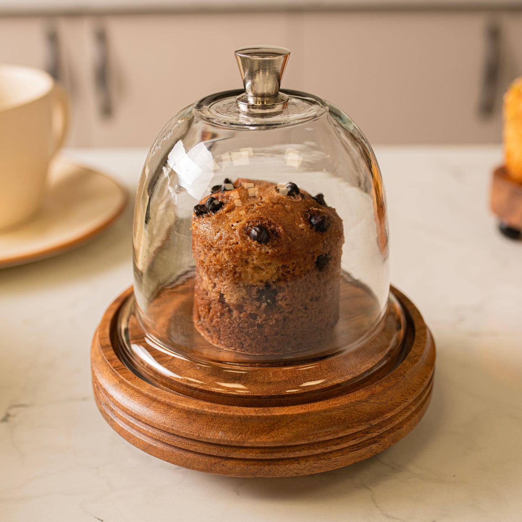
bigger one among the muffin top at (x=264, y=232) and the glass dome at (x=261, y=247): The glass dome.
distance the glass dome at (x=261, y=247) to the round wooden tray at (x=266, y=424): 75 mm.
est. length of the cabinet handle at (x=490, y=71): 121 mm.
